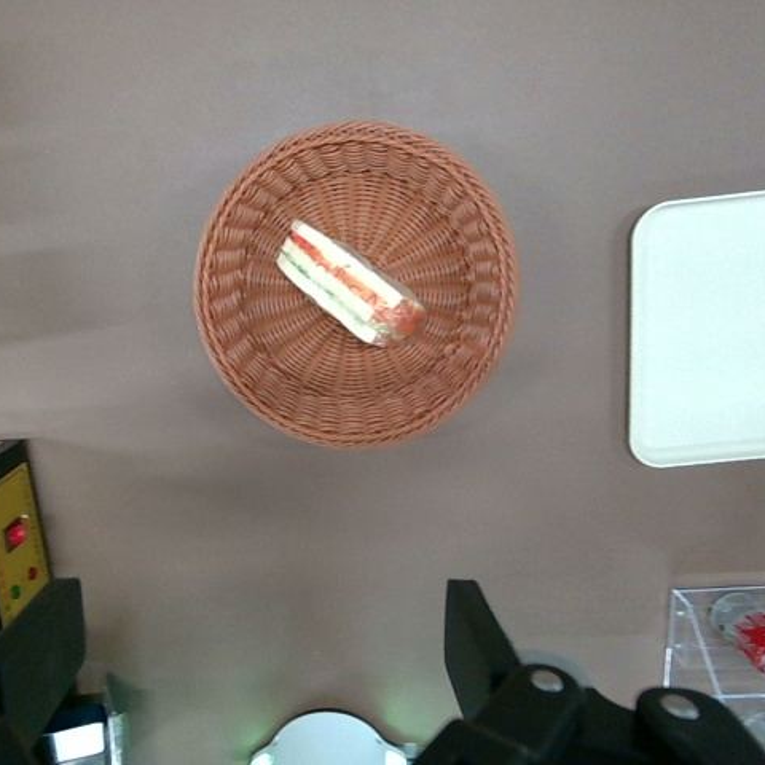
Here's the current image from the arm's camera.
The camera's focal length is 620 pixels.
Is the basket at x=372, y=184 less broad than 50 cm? Yes
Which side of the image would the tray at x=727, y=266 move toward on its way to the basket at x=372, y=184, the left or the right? left
